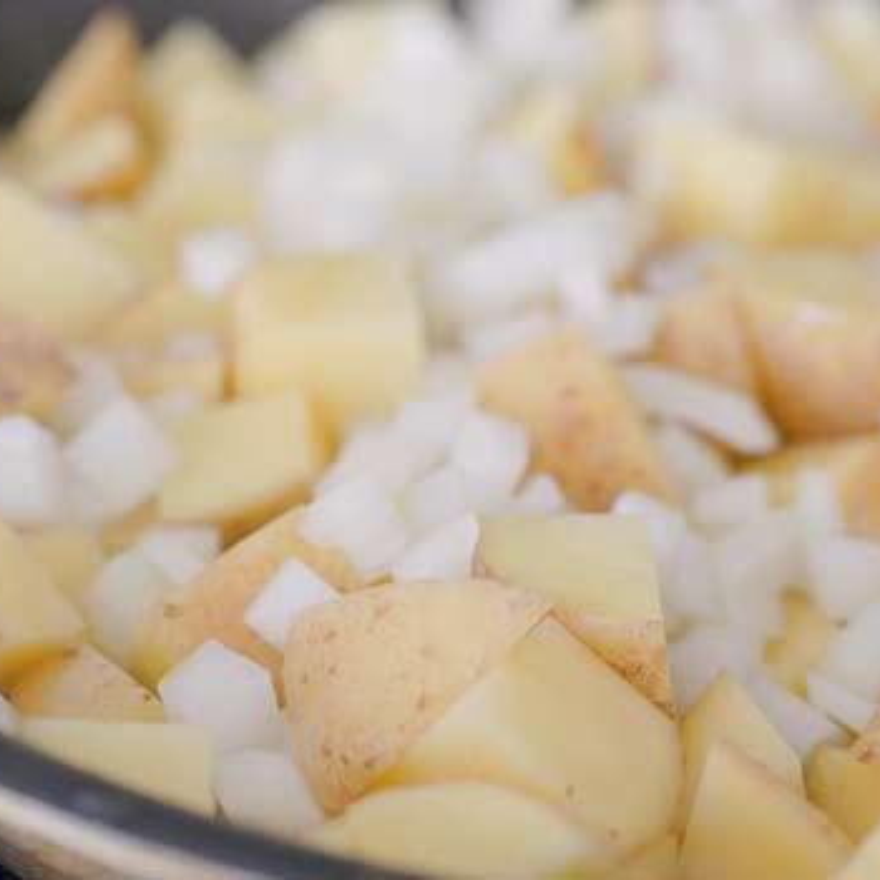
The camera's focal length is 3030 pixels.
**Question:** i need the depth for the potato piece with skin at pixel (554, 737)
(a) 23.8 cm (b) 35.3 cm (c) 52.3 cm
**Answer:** a

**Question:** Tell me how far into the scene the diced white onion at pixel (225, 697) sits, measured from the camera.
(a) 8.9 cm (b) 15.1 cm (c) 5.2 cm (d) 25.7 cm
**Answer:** d

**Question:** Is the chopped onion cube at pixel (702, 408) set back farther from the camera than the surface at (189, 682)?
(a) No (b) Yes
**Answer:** b

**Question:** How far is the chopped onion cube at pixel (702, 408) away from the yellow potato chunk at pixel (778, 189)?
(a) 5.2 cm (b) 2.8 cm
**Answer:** a

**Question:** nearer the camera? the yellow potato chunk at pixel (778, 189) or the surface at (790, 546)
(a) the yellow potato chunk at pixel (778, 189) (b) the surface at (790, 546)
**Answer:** b

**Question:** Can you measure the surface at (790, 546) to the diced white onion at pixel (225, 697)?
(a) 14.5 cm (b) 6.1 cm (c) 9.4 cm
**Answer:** b

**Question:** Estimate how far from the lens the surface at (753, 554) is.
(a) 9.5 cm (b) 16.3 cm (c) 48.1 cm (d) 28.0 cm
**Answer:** d

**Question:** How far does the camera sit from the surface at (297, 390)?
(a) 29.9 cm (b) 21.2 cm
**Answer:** a

